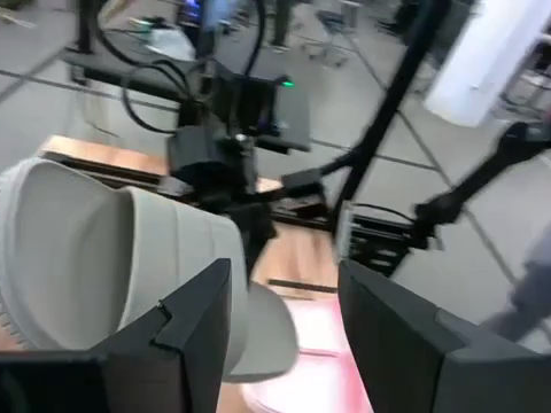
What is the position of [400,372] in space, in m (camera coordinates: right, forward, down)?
(0.024, 0.072, 0.032)

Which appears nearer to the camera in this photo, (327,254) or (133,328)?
(133,328)

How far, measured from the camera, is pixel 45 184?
0.165 m

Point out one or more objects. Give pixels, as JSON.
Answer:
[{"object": "lifted slide", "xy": [111, 258]}]

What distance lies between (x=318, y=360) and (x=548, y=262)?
1050mm

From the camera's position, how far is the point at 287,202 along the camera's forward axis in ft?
1.071

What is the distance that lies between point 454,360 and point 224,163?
0.258 meters

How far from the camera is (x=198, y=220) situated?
200mm

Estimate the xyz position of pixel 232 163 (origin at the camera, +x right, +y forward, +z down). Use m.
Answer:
(-0.036, 0.306, -0.035)

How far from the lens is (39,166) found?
0.163m

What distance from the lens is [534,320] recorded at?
52.30 inches

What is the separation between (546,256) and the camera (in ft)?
3.941

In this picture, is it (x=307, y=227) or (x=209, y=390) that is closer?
(x=209, y=390)

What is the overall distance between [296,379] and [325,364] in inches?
1.93

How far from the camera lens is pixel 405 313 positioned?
7.2 cm

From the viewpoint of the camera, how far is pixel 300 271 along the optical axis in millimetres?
827
